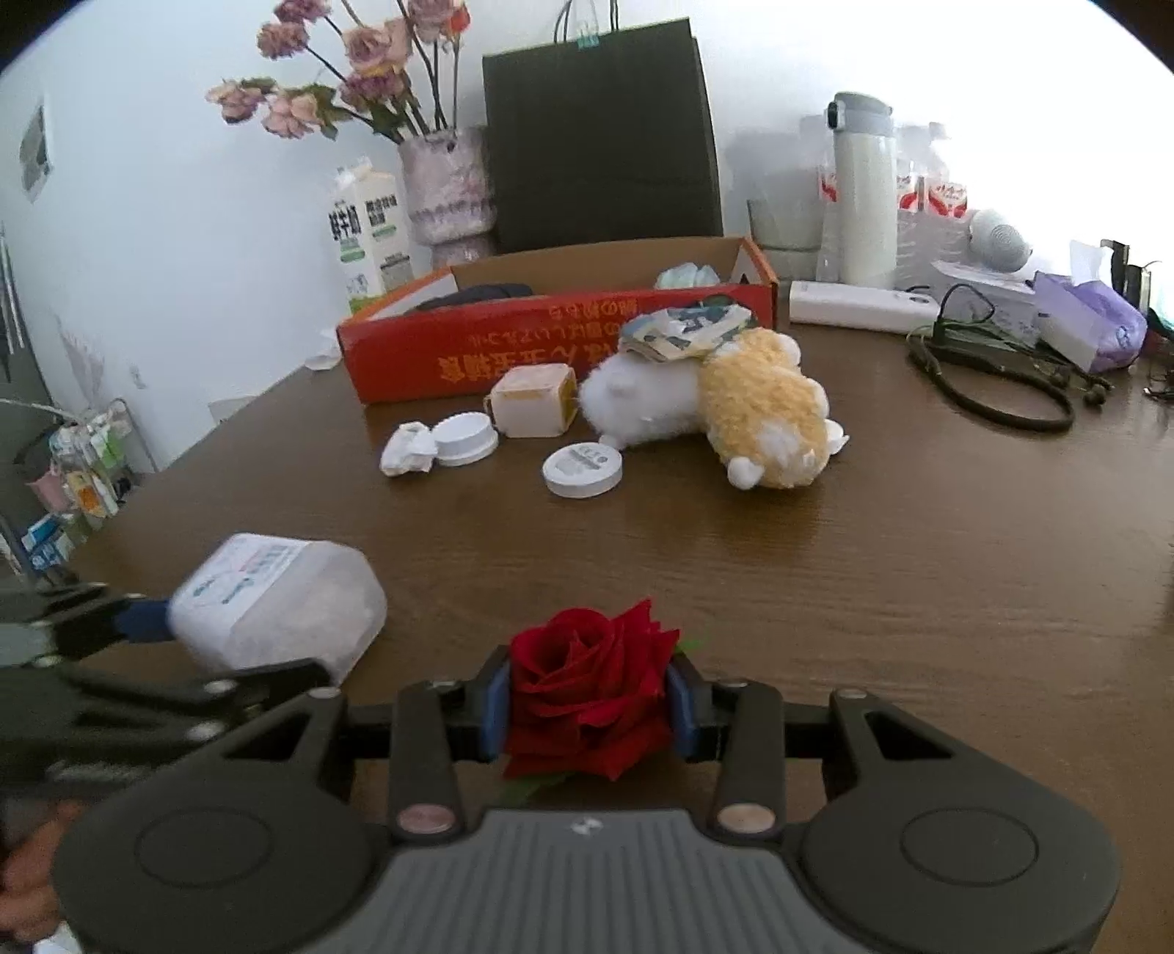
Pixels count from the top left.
### Toward the milk carton at pixel (x=366, y=232): must the open red cardboard box at pixel (x=557, y=338) shift left or right in the frame?
left

### Quick check: is the round white tin at pixel (x=582, y=470) less than 21 mm wide?
no

### What is the depth of the round white tin at pixel (x=582, y=470) relative to the milk carton at pixel (x=366, y=232), as seen from the camera: closer or farther?
closer

### which way does the milk carton at pixel (x=366, y=232) need to move to get to the round white tin at pixel (x=582, y=470)? left or right?
right

### Up or down in the image: which way must the cream cube at pixel (x=531, y=401) move to reach the milk carton at pixel (x=366, y=232)?
up

### Quick one: is the cream cube at pixel (x=531, y=401) farther from the lens than the milk carton at pixel (x=366, y=232), or closer?
closer

### i need to know: does the milk carton at pixel (x=366, y=232) go farther from the camera or closer to the camera when it's moved to the open red cardboard box at pixel (x=557, y=338)?
closer

### As seen in the frame, should the milk carton at pixel (x=366, y=232) be carried up or down to reach the white lid?
down

